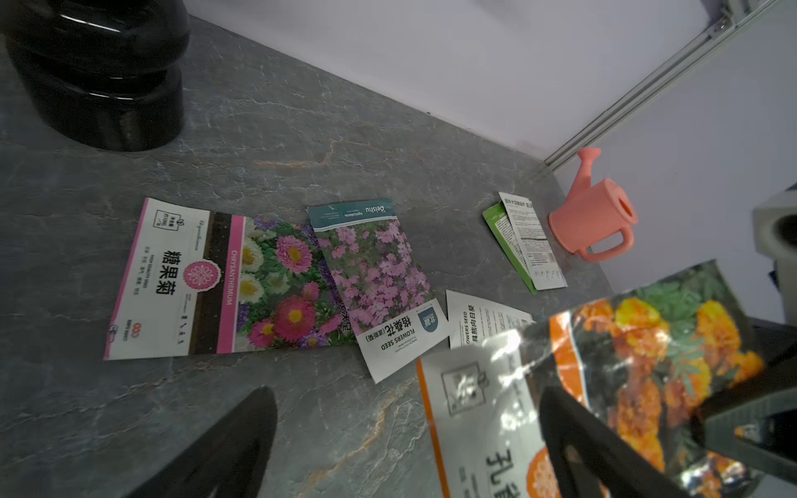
From the viewpoint of someone looking back toward the camera, is the orange-flower seed packet near (x=603, y=367) left of the mixed-flower packet near (x=216, y=280)? yes
Which side edge of the image, right or left, would the mixed-flower packet near (x=216, y=280) reach first if pushed sideways along the shortest route out? left
If the pink-flower packet near (x=375, y=276) tows the orange-flower seed packet near (x=603, y=367) behind it, which way is the pair heading in the image, left or right? left
